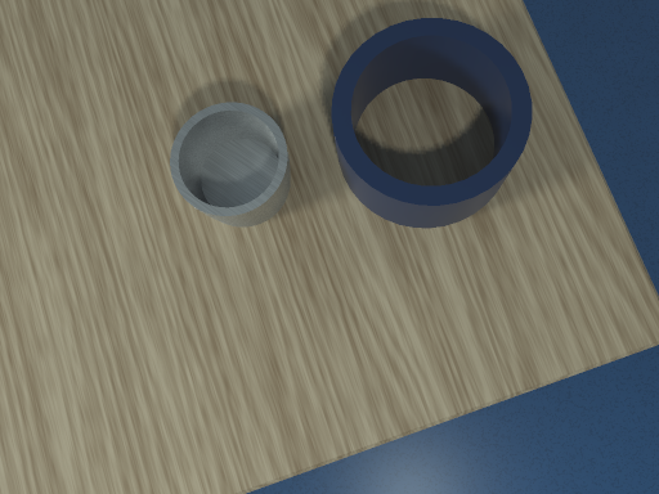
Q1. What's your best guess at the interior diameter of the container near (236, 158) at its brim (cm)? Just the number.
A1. 5.0

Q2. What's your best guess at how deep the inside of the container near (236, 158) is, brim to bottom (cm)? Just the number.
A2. 3.3

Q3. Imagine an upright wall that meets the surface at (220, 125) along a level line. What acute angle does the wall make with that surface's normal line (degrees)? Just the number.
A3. 86

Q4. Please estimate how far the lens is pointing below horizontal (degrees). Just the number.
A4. 78

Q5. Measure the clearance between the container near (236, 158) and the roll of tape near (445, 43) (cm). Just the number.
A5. 2.4

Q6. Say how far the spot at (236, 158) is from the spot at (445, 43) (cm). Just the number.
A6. 12.4

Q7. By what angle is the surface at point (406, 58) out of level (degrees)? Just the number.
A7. 90

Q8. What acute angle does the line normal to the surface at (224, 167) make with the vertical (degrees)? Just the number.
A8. 0

